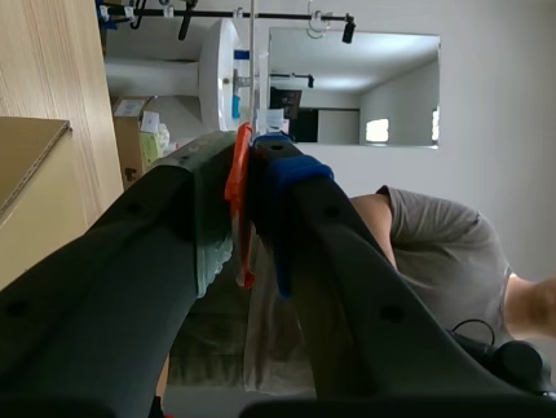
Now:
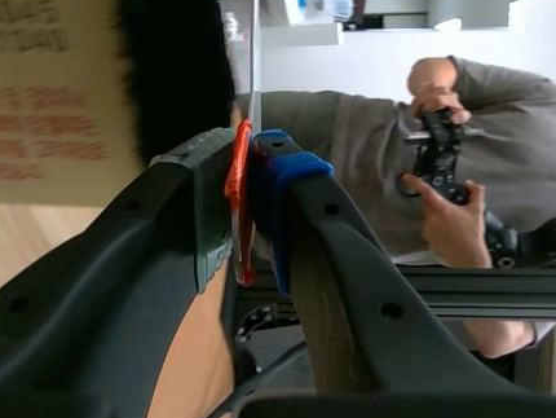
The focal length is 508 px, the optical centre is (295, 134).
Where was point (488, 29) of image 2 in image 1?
[415, 147]
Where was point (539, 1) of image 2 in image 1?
[455, 125]
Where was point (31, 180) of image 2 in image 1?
out of view
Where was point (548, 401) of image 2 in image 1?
on the gripper
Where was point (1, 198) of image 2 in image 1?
out of view
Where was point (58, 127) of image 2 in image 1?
out of view
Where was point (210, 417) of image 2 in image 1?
out of view
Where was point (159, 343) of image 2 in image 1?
on the gripper
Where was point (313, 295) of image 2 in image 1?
on the gripper
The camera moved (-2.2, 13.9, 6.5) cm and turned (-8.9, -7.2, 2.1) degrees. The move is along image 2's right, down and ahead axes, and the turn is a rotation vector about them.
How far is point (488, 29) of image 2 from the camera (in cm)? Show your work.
In image 1: (415, 147)
Lens distortion: small
Corrected for the turn = (415, 147) rotated by (8.9, 7.2, -2.1) degrees = (485, 61)
Disparity in y = 61 − 29 = 32 px
Pixels from centre = 61 − 134 = -73 px
Depth = (focal length × move down − pixels from centre × move ahead) ÷ disparity = (508 × 13.9 − (-73) × 6.5) ÷ 32 = (7061.2 − (-474.5)) ÷ 32 = 7535.7 ÷ 32 = 235.5 cm
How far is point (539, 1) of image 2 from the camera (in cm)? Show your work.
In image 1: (455, 125)
Lens distortion: small
Corrected for the turn = (455, 125) rotated by (8.9, 7.2, -2.1) degrees = (530, 35)
Disparity in y = 35 − 1 = 34 px
Pixels from centre = 35 − 134 = -99 px
Depth = (focal length × move down − pixels from centre × move ahead) ÷ disparity = (508 × 13.9 − (-99) × 6.5) ÷ 34 = (7061.2 − (-643.5)) ÷ 34 = 7704.7 ÷ 34 = 226.6 cm
